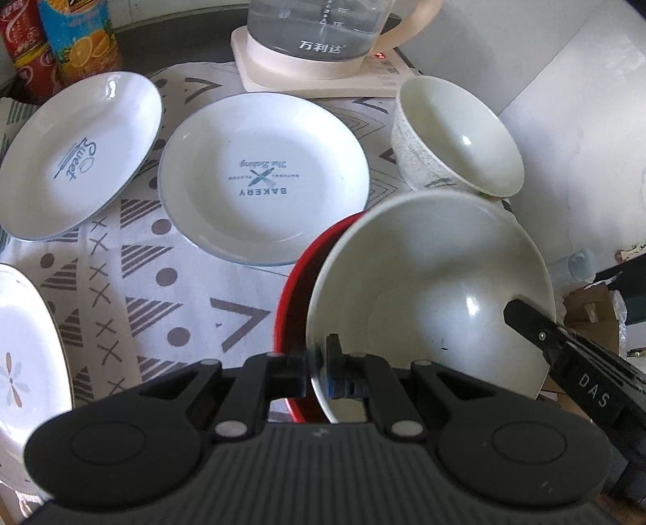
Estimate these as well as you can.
Report the depth value at the surface at 85,114. Answer in mm. A rough figure will do.
Maybe 221 mm.
Which is nearest the camera out of the surface at 242,200 and the surface at 482,184?
Going with the surface at 242,200.
Is the surface at 528,209 nearer the camera than the surface at 213,126, or is it the reverse?
The surface at 213,126, by the look of it.
600 mm: is the surface at 408,95 farther than that from the camera? True or false?
False
depth of the surface at 363,41
Answer in mm. A rough figure will do.
Roughly 243 mm.
